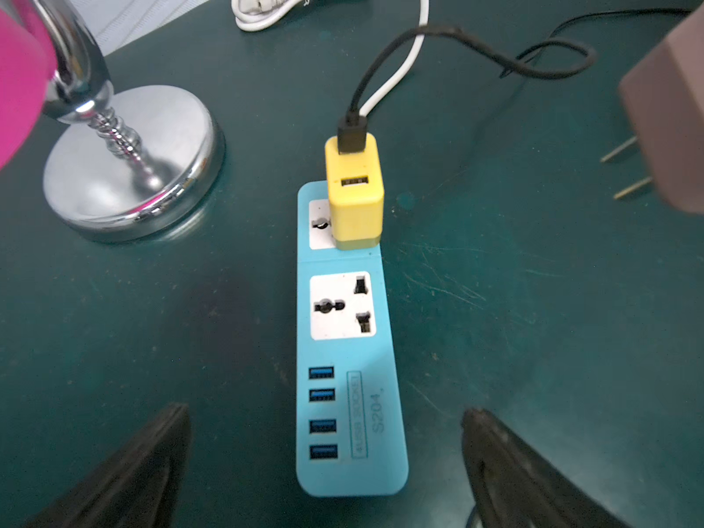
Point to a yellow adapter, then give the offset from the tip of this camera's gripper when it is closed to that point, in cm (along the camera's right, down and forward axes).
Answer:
(354, 192), offset (0.9, -7.9, 3.6)

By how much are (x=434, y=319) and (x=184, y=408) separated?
5.39 inches

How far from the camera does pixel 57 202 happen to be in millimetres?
205

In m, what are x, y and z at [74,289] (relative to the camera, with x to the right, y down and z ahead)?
(-0.201, 0.017, 0.196)

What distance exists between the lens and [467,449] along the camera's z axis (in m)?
0.102

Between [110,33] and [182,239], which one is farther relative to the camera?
[110,33]

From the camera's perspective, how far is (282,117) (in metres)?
0.257

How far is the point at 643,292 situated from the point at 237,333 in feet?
0.786

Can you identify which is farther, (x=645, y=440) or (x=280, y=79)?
(x=280, y=79)

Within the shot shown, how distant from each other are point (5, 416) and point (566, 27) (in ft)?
1.684

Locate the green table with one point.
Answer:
(548, 343)

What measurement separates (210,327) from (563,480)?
0.178 meters

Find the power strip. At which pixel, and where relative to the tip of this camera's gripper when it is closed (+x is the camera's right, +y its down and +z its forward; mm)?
(347, 366), offset (6, -3, 46)

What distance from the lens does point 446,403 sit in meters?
0.163

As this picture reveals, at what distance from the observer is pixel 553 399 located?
0.163 m

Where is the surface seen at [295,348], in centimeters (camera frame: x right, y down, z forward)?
(-3.4, 4.7, 17.6)

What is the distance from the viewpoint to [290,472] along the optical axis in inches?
5.97

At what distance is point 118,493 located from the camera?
0.192ft

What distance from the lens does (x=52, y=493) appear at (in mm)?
147

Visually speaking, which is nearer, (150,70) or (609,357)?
(609,357)
